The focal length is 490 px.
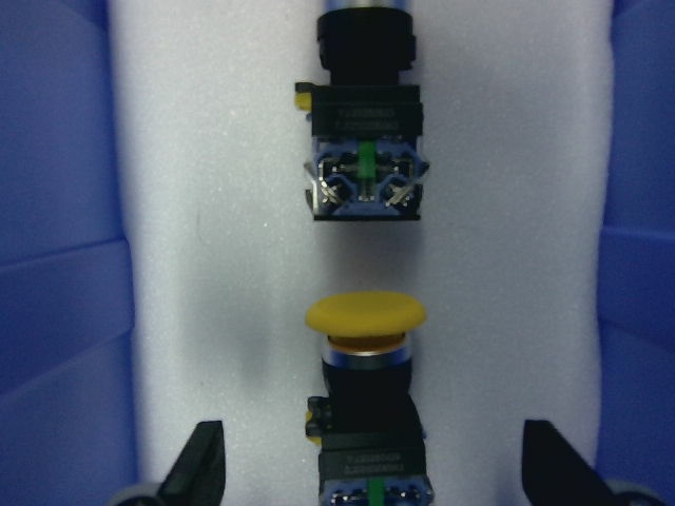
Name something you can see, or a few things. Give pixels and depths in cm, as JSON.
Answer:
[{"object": "yellow button", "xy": [365, 316], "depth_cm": 15.7}]

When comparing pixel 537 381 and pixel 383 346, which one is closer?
pixel 383 346

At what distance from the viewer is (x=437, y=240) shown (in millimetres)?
173

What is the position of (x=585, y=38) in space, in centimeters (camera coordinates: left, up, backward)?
(-8.3, 7.4, -16.6)

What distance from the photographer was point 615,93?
16.8 cm

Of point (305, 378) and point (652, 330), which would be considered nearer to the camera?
point (652, 330)

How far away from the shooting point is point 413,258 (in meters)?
0.174

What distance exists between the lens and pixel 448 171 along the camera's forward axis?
17.1cm

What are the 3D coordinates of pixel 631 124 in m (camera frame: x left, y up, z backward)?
(-0.095, 0.043, -0.160)

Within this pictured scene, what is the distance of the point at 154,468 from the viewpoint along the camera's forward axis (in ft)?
0.591

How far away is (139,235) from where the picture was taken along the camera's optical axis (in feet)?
0.565

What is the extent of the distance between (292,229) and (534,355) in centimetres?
9.9

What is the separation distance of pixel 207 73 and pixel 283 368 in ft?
0.348

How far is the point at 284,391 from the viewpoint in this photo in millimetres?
178

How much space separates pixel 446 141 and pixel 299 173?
52 mm

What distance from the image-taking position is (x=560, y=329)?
17.8cm

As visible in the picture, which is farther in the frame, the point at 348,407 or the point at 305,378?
the point at 305,378

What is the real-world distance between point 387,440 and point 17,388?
10.3 cm
